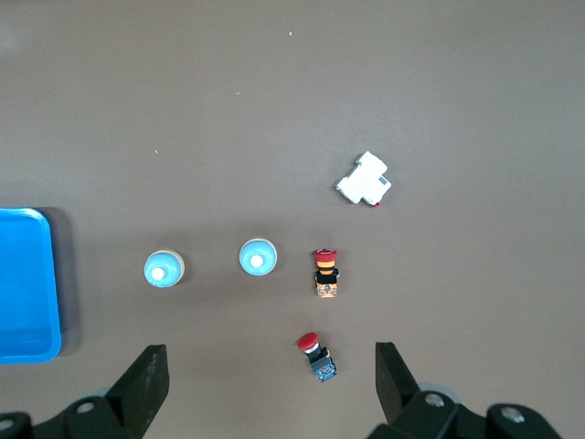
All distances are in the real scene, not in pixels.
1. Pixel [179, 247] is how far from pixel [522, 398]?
about 674 millimetres
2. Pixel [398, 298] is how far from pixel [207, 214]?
about 362 millimetres
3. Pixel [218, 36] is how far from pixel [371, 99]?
about 270 millimetres
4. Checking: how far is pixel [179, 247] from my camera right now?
about 608 millimetres
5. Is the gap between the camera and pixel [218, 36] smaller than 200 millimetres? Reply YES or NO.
NO
